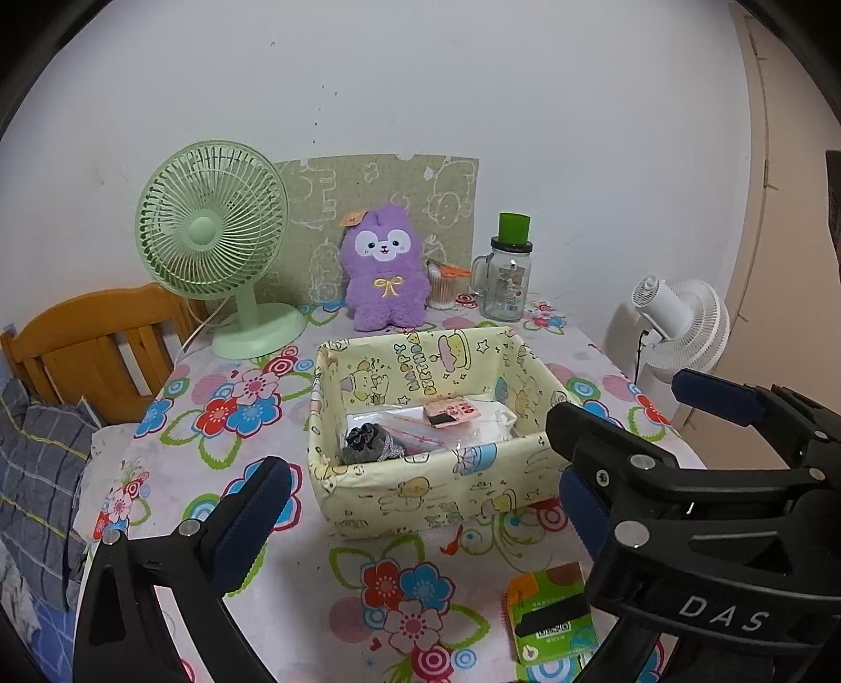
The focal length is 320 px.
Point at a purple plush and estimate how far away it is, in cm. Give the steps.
Location: (381, 252)
Opposite edges: (347, 273), (420, 262)
Size in the image = sqrt((420 - 347)**2 + (273 - 262)**2) = 74 px
True size ~ 12.3 cm
Depth = focal length * true size / size in the image = 320 * 12.3 / 74 = 53.2 cm
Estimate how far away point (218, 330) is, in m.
0.482
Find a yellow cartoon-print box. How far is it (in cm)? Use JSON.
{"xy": [413, 368], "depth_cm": 32.5}
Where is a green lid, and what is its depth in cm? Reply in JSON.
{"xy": [512, 224], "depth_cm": 47.5}
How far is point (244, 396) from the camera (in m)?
0.377
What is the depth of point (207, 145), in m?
0.247
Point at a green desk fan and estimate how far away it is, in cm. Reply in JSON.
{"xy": [211, 211], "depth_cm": 28.7}
